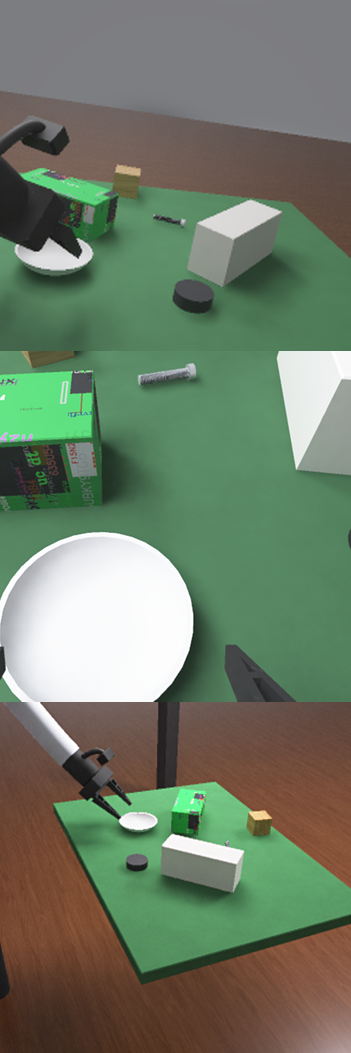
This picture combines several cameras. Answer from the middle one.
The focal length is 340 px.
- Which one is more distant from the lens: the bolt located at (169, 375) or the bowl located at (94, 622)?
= bolt
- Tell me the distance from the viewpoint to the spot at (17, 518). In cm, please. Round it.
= 23
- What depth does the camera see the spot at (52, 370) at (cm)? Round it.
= 35
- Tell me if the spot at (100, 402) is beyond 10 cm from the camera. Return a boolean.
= True
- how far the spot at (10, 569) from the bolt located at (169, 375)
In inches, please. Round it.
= 9
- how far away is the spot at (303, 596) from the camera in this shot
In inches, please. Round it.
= 8
